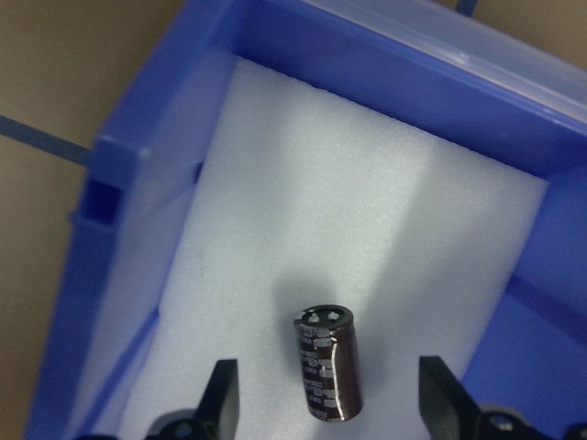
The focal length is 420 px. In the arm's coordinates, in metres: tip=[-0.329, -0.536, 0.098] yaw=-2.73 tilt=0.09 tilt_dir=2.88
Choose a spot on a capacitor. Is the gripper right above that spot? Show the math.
Capacitor: at (325, 327)
Where the gripper would land: (308, 305)
Error right in the image ≈ 0.007 m
Error up in the image ≈ -0.005 m
Image right, in the arm's axes = (cos(yaw), sin(yaw)) = (cos(-2.73), sin(-2.73)) = (-0.916, -0.400)
Image up, in the arm's axes = (-sin(yaw), cos(yaw)) = (0.400, -0.916)
Move = error right × image right + error up × image up = 0.007 × (-0.916, -0.400) + (-0.005) × (0.400, -0.916) = (-0.008, 0.002) m
Target = tip + move = (-0.329, -0.536) + (-0.008, 0.002) = (-0.337, -0.534) m
Length of the move = √((-0.008)² + 0.002²) = 0.008 m
Lined up (within 0.02 m)? 0.008 < 0.02, so yes
